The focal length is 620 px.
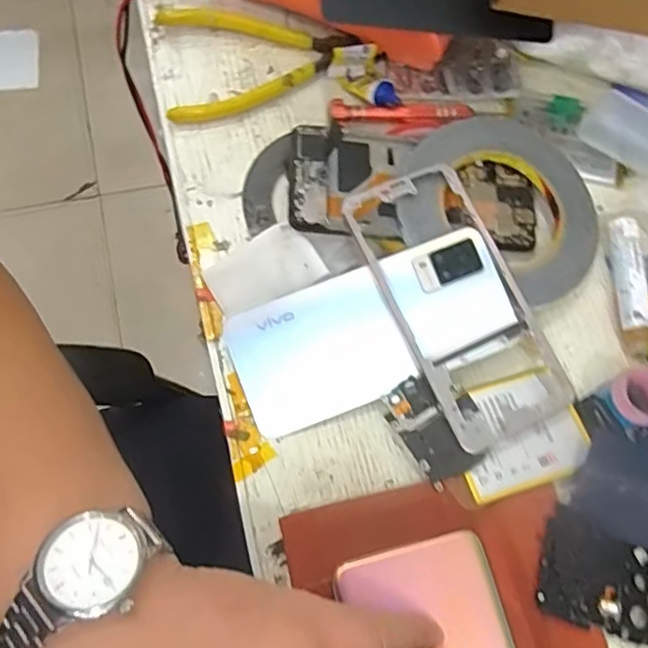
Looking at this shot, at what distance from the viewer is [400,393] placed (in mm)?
340

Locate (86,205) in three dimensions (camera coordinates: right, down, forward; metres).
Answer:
(-0.474, -0.237, 1.242)

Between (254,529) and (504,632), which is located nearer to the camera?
(504,632)

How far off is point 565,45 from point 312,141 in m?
0.183

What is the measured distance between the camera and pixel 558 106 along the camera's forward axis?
430mm

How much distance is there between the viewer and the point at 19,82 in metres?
1.374

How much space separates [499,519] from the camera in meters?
0.325

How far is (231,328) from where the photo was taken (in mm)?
350

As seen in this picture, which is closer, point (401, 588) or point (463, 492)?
point (401, 588)

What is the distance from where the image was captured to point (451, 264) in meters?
0.353

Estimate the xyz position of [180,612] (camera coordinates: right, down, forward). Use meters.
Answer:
(-0.052, 0.105, 0.225)

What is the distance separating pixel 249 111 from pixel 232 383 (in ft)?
0.611

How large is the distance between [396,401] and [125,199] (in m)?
1.039

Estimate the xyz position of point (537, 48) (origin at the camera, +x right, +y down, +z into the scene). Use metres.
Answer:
(0.142, -0.184, 0.414)

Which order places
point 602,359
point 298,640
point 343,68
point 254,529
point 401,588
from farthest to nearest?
point 343,68 > point 602,359 > point 254,529 > point 401,588 > point 298,640

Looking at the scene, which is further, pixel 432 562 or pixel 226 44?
pixel 226 44

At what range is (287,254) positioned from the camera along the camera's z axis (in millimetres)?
361

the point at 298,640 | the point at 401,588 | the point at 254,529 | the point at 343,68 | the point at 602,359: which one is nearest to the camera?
the point at 298,640

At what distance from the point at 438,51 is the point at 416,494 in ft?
0.900

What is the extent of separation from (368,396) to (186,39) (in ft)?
0.928

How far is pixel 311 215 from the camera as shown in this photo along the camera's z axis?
0.359m

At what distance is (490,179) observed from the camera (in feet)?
1.293

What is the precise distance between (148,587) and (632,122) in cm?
38.9
